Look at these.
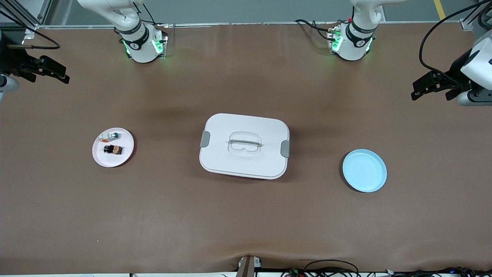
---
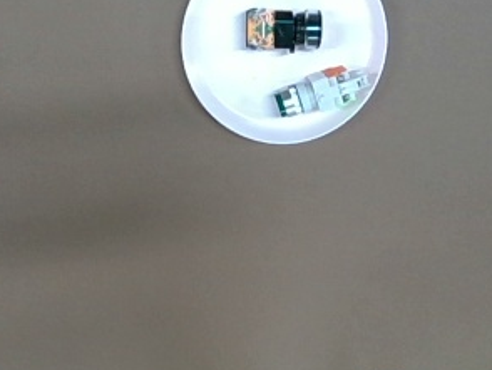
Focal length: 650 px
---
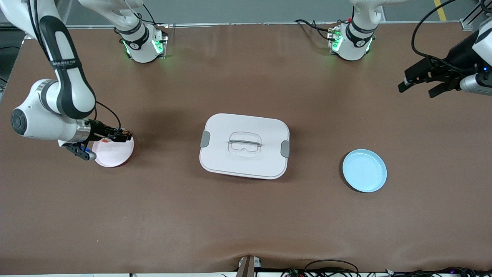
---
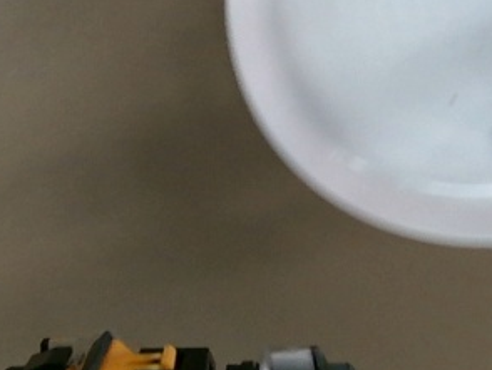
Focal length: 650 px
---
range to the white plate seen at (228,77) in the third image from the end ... 595 mm.
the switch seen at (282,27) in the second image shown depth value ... 564 mm.
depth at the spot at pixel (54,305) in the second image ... 658 mm.
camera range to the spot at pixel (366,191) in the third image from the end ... 639 mm.
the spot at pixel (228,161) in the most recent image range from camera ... 272 mm.
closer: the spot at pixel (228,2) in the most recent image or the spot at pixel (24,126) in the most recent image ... The spot at pixel (228,2) in the most recent image.
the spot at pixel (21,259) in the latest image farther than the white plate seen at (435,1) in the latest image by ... 89 mm.
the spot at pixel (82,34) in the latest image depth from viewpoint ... 250 mm.
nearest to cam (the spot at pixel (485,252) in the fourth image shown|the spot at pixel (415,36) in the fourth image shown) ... The spot at pixel (415,36) in the fourth image shown.
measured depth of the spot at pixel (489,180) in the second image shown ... 641 mm.
